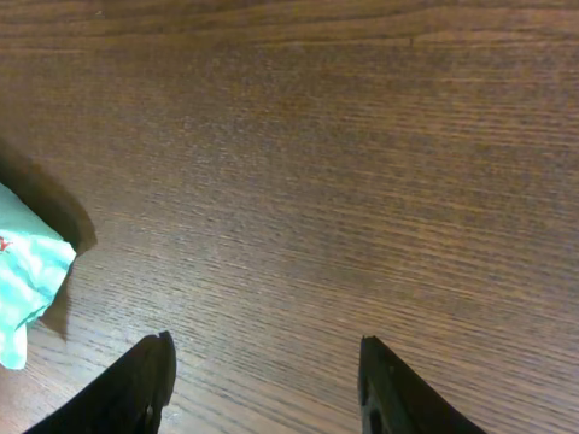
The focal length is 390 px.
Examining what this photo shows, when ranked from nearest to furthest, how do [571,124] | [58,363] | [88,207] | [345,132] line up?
[571,124] → [345,132] → [88,207] → [58,363]

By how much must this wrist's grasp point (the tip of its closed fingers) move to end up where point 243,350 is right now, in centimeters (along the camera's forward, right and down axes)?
(6.3, -1.1, 2.0)

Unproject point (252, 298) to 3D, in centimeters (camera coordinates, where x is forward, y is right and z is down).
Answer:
(15.3, -1.5, 3.2)

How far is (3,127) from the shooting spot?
0.210 m

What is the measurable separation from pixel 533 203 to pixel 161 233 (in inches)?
5.36

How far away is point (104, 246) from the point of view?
0.185m

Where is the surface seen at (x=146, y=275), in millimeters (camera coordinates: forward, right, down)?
(175, -66, 27)

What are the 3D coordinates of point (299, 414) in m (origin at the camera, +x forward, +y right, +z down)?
(0.150, 0.004, 0.075)

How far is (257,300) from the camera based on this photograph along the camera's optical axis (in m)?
0.152

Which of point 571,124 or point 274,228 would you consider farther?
point 274,228

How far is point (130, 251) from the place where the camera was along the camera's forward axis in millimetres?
178

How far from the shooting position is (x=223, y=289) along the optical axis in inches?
6.23

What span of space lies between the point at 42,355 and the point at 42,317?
2.3 centimetres

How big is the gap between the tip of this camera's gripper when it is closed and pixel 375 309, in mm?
54

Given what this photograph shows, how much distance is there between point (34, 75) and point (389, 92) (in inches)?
7.18

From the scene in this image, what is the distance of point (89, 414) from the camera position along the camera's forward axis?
57mm

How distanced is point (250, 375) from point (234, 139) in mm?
94

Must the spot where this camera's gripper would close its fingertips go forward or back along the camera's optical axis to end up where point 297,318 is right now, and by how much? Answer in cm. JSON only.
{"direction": "forward", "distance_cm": 5.2}

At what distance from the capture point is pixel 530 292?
4.56 inches

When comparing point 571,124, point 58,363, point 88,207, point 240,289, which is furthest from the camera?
point 58,363

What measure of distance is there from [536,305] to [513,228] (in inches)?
0.89

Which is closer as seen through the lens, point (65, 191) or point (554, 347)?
point (554, 347)

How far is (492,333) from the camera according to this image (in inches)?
4.75

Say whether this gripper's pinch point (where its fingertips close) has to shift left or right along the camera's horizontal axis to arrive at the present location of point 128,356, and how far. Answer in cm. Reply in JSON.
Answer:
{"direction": "left", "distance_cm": 2.5}

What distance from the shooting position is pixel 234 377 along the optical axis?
0.161 metres

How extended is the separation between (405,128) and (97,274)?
0.517 feet

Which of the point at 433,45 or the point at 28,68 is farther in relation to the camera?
the point at 28,68
